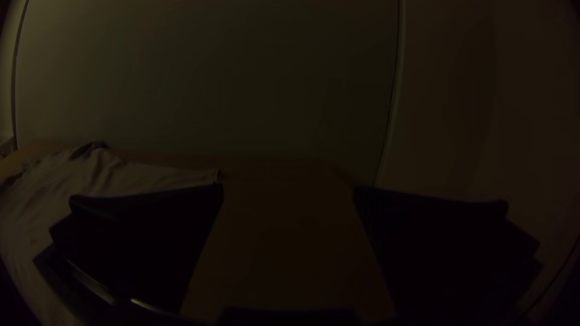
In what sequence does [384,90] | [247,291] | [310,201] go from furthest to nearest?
[384,90]
[310,201]
[247,291]

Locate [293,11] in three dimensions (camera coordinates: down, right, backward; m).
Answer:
(-0.360, 0.013, -0.514)

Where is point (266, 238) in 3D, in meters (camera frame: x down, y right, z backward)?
(0.140, -0.031, -0.263)

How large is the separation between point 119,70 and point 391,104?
35.44 inches

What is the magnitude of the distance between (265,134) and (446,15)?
2.252ft

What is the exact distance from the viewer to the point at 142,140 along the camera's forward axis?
51.3 centimetres

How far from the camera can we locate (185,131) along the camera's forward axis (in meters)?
0.54

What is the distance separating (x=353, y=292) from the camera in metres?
0.18

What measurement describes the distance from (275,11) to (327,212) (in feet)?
1.71

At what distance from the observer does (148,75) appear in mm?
474

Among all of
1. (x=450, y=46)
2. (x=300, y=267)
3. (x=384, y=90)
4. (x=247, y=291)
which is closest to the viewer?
(x=247, y=291)

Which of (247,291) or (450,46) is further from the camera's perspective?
(450,46)

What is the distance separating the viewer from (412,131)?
1.992ft

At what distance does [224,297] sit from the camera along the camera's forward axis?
0.16m

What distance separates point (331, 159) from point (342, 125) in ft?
0.38

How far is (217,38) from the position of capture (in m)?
0.49

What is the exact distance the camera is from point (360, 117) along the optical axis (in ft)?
2.13

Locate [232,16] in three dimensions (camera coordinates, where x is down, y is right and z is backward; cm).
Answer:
(-33.2, -15.5, -48.4)

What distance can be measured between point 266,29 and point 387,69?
1.373 feet

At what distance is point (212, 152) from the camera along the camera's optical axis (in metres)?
0.57

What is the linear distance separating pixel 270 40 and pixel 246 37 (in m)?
0.07

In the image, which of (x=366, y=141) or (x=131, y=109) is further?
(x=366, y=141)
